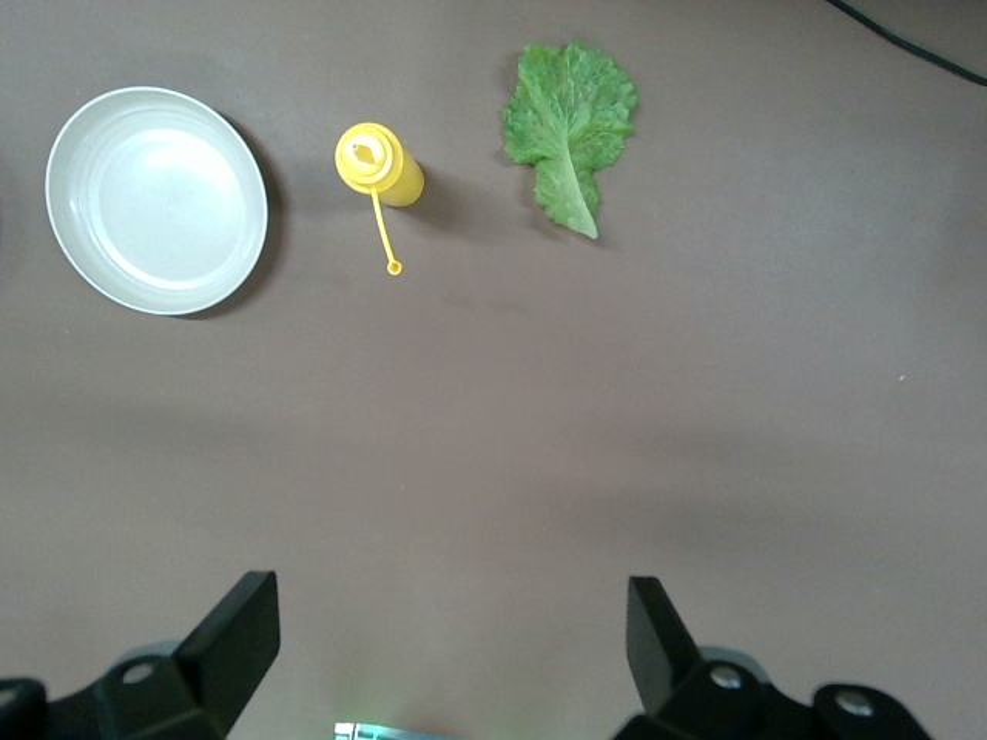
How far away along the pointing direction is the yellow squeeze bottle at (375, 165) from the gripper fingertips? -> 265mm
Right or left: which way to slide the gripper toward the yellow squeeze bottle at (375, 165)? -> left
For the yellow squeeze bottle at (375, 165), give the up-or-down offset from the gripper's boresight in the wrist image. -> 172mm up
